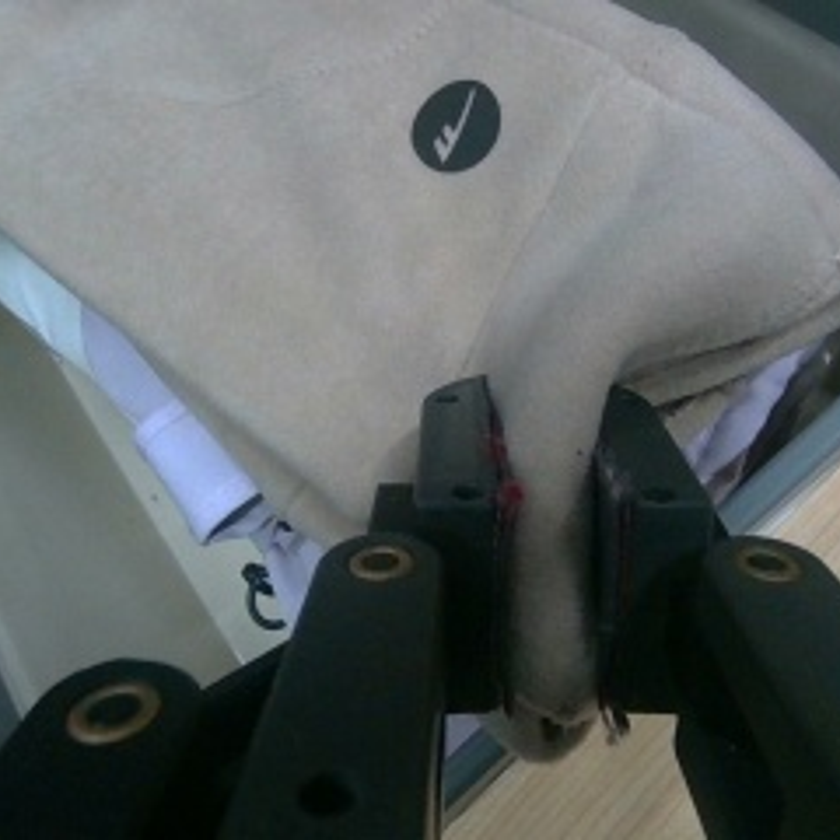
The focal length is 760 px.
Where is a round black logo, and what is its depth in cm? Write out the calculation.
Pixel: (456, 127)
Edge pixels: (414, 126), (498, 126)
Size in the image = 498 - 414 = 84 px
Actual size ~ 1.3 cm
Depth = focal length * actual size / size in the image = 760 * 1.3 / 84 = 11.8 cm
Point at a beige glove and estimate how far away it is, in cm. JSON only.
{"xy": [379, 201], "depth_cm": 11.4}
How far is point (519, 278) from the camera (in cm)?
10.5
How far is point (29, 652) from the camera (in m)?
0.145
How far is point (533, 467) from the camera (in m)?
0.090
